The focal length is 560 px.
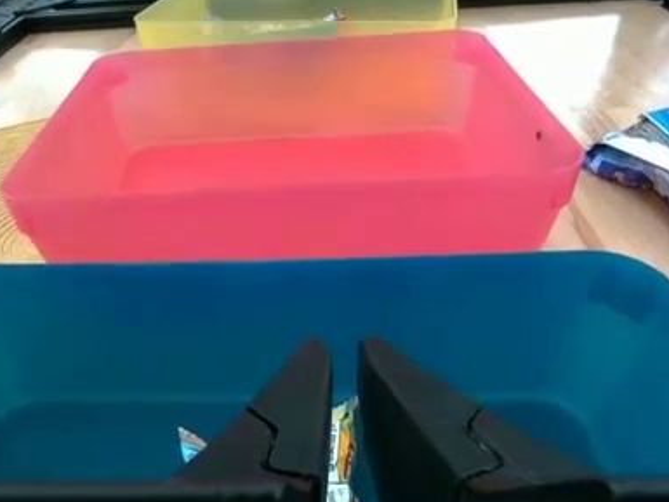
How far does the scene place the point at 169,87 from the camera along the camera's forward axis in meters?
0.378

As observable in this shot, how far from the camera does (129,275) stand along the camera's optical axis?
0.617ft

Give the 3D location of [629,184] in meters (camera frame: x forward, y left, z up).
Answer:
(0.351, -0.175, 0.039)

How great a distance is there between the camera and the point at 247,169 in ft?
1.219

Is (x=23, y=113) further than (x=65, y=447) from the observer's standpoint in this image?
Yes

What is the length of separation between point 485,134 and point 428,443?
308 millimetres

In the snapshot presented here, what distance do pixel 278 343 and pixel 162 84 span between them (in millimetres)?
242

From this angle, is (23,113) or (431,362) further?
(23,113)

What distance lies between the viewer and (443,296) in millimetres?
201

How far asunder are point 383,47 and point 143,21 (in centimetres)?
19.8

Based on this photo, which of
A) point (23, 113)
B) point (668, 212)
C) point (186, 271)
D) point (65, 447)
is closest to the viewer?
point (186, 271)

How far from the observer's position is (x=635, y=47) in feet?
1.770

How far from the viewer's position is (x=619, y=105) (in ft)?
1.456

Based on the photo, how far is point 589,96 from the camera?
45.7 cm

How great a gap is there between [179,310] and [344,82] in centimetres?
23.9

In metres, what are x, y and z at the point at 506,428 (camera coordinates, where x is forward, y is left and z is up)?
(0.071, -0.021, -0.022)

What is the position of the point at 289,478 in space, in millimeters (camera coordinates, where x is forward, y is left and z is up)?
(56, 5, -23)

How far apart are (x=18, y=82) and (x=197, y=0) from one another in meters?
0.191

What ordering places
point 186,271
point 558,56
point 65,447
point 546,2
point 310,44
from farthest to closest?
point 546,2 > point 558,56 > point 310,44 > point 65,447 > point 186,271

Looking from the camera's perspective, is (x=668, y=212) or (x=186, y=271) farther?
(x=668, y=212)

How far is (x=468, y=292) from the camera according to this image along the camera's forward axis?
0.200 metres

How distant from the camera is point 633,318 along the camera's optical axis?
7.53 inches
